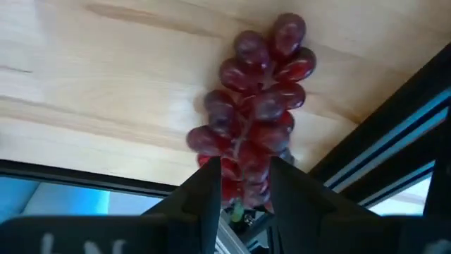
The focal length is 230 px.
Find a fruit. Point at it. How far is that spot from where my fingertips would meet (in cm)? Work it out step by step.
Where the fingertips would meet: pixel (248, 165), depth ≈ 10.9 cm
Fruit: pixel (294, 70), depth ≈ 11.9 cm
Forward = object depth − fingertip depth = 11.9 − 10.9 = 1.0 cm
Right of the fingertips ≈ 2.6 cm
Down from the fingertips ≈ -4.8 cm
Straight-line distance = √(forward² + right² + down²) = √(1.0² + 2.6² + (-4.8)²) = 5.5 cm
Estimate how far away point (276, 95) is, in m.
0.122
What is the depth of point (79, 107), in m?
0.169
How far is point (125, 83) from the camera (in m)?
0.149
